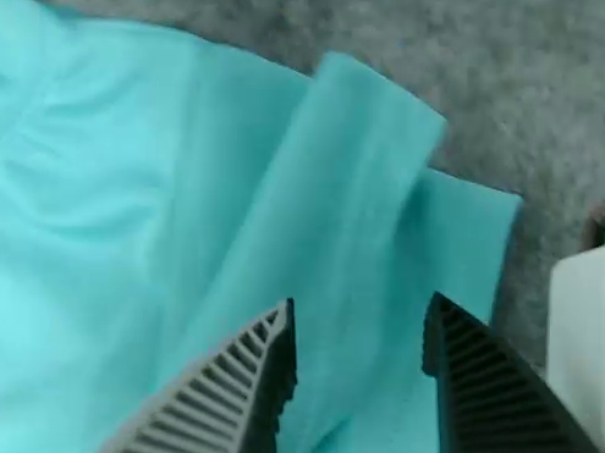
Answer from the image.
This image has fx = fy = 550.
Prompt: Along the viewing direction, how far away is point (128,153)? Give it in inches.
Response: 6.6 in

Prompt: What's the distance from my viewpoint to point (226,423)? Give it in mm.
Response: 90 mm

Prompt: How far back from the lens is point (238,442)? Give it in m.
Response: 0.085 m

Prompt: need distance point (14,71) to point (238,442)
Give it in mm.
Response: 149 mm

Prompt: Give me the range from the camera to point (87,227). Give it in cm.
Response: 16.5 cm

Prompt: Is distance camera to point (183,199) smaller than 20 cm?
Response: Yes

